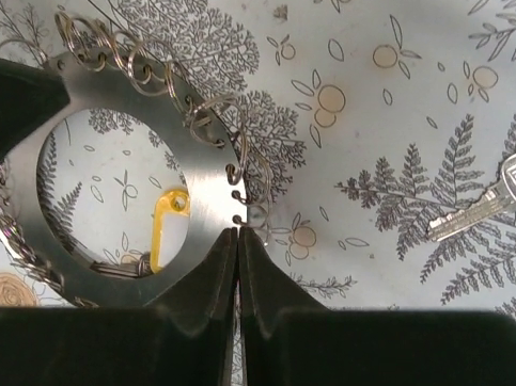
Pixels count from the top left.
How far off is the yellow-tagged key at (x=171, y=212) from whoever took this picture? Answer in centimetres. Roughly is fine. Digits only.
20

